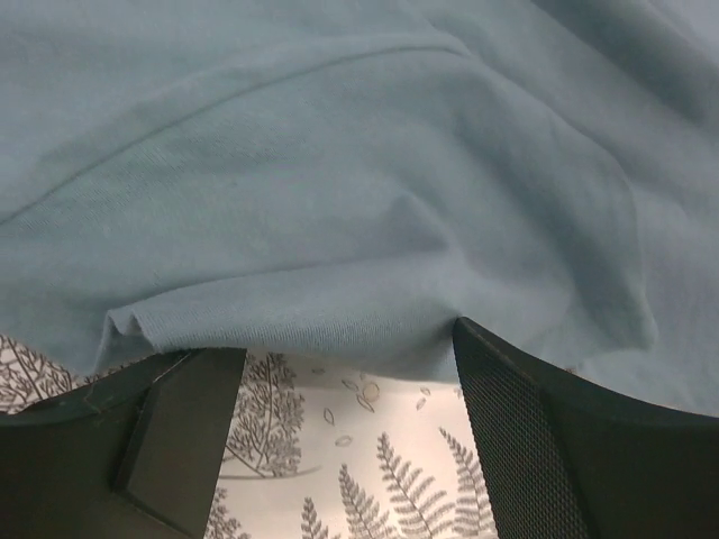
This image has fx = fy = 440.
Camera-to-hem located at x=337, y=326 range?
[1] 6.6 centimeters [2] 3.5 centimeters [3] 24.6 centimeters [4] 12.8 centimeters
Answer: [4]
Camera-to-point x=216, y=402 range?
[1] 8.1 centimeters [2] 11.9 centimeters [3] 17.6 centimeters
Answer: [2]
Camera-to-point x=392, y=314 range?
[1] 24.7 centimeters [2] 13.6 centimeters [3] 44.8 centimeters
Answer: [2]
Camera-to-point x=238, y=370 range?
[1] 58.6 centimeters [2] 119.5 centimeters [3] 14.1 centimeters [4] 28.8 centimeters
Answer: [3]
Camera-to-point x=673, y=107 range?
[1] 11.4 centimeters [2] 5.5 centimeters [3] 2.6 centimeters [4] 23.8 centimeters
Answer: [4]
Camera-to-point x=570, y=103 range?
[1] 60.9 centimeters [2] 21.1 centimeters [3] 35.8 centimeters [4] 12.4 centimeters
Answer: [2]
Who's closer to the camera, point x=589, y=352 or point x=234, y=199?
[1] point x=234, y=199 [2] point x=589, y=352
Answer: [1]
